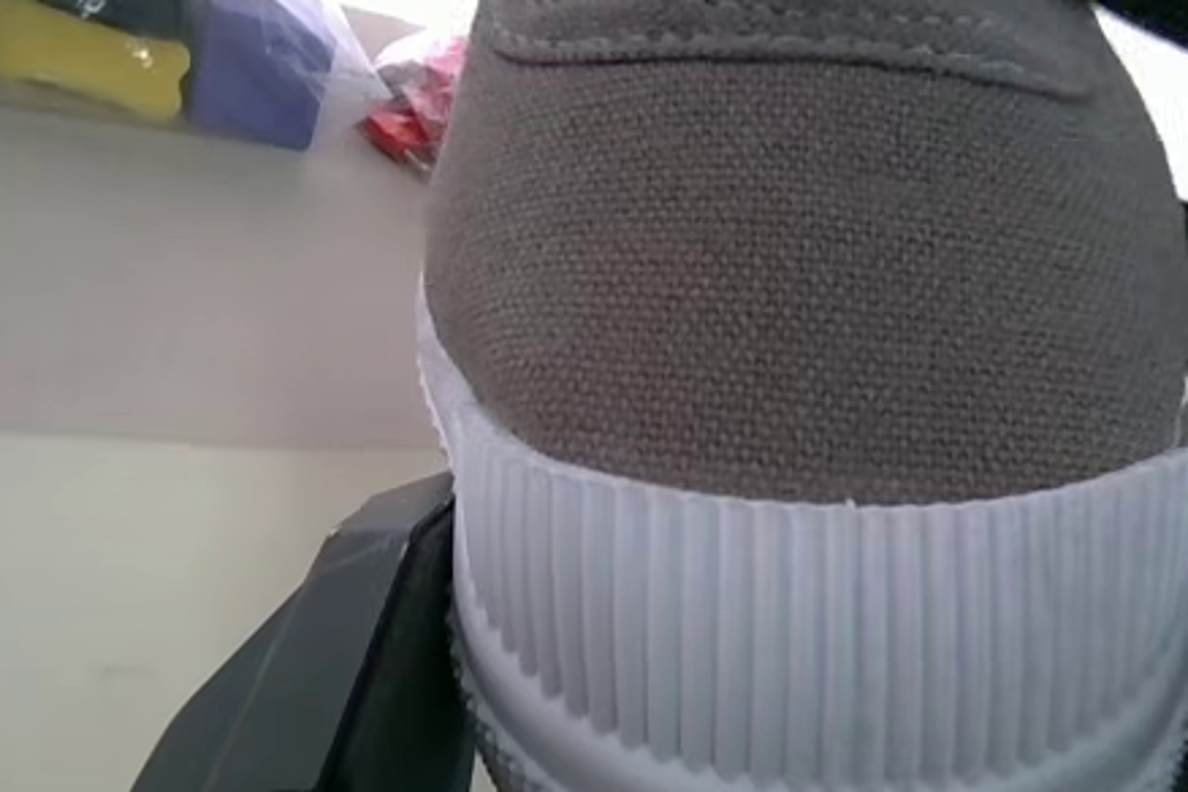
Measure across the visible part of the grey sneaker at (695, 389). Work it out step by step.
Actual size ≈ 5.2 cm
Endpoints: (429, 389), (1181, 389)
Size in the image = 1181 - 429 = 752 px
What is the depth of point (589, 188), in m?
0.068
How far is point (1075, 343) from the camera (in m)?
0.068
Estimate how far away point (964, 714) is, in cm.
6.4
